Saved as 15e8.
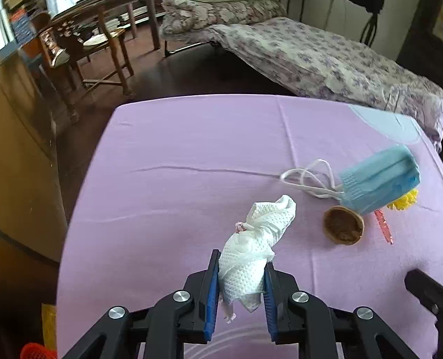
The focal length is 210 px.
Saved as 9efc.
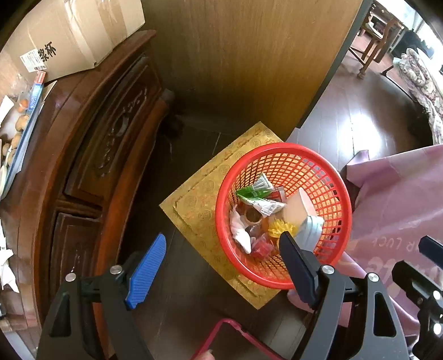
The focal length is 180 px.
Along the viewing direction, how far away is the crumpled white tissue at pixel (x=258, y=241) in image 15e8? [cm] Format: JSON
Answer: {"answer_cm": 10.3}
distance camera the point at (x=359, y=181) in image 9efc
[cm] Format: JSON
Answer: {"answer_cm": 55.3}
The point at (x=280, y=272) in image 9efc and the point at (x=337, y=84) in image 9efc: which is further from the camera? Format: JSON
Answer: {"answer": "point at (x=337, y=84) in image 9efc"}
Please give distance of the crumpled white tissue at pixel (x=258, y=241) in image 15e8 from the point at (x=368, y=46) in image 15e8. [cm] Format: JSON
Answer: {"answer_cm": 164.1}
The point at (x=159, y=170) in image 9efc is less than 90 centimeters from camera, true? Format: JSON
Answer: {"answer": true}
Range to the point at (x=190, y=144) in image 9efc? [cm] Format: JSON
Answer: {"answer_cm": 63.5}
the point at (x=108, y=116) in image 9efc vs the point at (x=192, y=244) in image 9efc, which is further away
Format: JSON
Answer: {"answer": "point at (x=192, y=244) in image 9efc"}
